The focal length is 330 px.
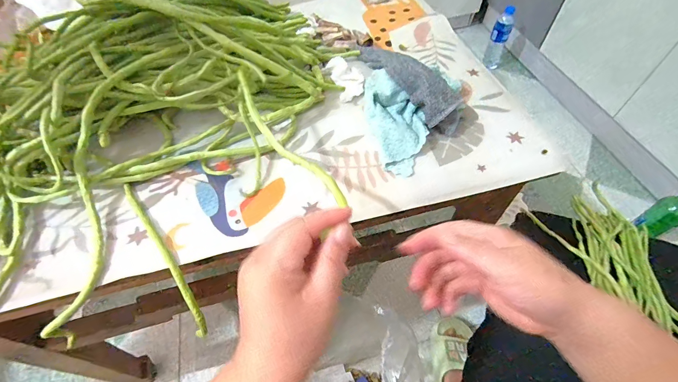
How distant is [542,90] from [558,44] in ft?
0.570

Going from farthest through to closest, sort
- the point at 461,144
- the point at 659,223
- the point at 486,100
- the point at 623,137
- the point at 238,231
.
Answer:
the point at 623,137 → the point at 659,223 → the point at 486,100 → the point at 461,144 → the point at 238,231

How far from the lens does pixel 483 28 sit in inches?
56.50

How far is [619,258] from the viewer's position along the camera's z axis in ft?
1.984

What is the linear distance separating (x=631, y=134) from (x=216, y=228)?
120.5 centimetres

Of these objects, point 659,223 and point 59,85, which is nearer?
point 59,85

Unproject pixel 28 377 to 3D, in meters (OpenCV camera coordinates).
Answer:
(-0.650, 0.390, 0.700)

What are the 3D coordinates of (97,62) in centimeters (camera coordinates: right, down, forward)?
(-26.6, -14.2, 36.9)

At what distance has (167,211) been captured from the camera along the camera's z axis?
35.8 centimetres

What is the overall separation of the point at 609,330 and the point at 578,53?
1.224 m

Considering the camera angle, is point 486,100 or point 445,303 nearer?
point 445,303

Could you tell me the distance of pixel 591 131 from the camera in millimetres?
1133

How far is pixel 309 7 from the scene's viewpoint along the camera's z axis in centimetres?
63.8

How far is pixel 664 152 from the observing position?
2.937 feet

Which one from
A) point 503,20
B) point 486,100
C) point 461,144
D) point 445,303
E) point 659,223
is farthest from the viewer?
point 503,20

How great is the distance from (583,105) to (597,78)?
10.7cm

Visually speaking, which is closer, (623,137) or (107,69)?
(107,69)

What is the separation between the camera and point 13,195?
348 millimetres

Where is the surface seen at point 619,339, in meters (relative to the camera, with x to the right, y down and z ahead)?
(0.188, 0.100, 0.224)

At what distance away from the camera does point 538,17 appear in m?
1.289

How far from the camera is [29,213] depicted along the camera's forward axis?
353mm

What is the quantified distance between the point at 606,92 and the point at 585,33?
8.05 inches

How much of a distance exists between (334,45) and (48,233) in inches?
17.50
